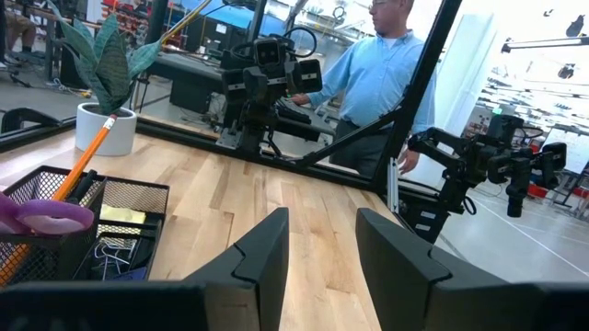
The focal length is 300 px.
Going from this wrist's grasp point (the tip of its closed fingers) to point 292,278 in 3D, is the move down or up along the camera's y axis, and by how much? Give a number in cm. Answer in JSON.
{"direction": "down", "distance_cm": 12.4}

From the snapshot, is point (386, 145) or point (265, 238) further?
point (386, 145)

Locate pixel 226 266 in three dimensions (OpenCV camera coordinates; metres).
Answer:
(-0.015, 0.022, 0.064)

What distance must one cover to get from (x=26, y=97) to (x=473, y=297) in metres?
3.617

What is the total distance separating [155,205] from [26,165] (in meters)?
0.198

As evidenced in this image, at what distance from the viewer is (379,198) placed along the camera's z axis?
759mm

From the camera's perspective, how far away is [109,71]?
0.495m

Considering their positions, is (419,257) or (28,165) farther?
(28,165)

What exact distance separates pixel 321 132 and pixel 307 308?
897mm

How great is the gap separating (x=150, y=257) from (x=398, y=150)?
635mm

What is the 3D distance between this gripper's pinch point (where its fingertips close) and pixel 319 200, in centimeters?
52.5

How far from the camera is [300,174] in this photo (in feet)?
2.463

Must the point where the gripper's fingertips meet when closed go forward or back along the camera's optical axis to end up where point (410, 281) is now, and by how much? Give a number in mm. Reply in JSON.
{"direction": "back", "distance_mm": 43}

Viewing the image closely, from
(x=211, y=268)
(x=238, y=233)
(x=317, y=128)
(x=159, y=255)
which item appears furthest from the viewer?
(x=317, y=128)

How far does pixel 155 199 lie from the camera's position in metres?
0.414

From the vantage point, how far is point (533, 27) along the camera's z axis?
11.170 feet

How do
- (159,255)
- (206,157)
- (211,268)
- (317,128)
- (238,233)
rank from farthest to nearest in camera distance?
(317,128) > (206,157) > (238,233) > (159,255) > (211,268)

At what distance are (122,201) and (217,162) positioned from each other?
266 millimetres

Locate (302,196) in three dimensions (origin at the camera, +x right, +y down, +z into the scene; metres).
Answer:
(0.011, 0.063, 0.622)

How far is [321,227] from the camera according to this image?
1.732 ft

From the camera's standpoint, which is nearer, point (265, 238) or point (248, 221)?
point (265, 238)

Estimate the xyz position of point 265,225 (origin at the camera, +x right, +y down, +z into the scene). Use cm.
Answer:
(-0.9, 1.8, 8.8)

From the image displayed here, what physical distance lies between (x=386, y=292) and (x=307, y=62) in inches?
21.23

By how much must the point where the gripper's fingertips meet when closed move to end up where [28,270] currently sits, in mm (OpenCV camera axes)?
(-229, 67, 131)

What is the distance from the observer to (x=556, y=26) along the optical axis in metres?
3.351

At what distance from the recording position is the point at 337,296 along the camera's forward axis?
37.6 centimetres

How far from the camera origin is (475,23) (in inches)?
127.57
